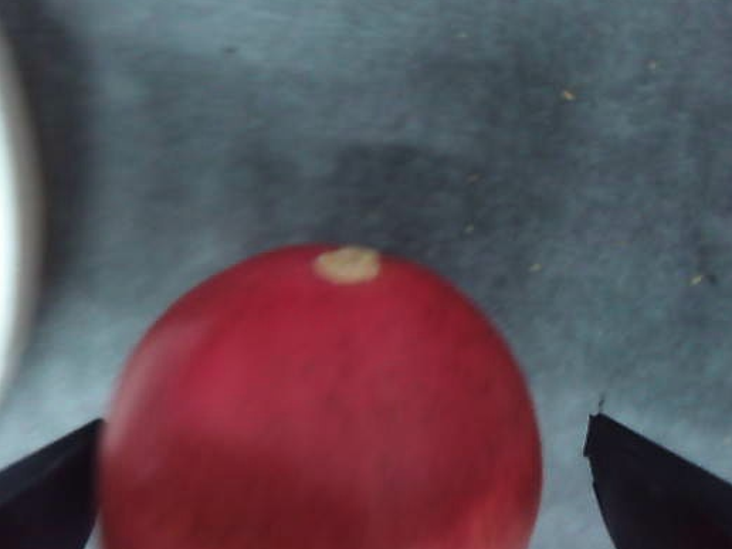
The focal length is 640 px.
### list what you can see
round red object, black gripper fingers, white curved edge, grey surface, small specks

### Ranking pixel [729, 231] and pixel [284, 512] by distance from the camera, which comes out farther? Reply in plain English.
Pixel [729, 231], I'd say.

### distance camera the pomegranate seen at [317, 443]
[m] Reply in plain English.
I'd say 0.084 m.

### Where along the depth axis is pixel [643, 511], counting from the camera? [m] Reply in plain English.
Depth: 0.093 m.

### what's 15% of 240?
36

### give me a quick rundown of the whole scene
A round, red object with a tan spot near its top sits between two black gripper fingers. The surface behind it is mottled blue-grey with a few small light specks on it. Part of something white with a curved edge shows on the left, and the picture is a bit blurry.

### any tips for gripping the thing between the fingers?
Close slowly and evenly around its widest part, since it's round and smooth and could slip or roll.

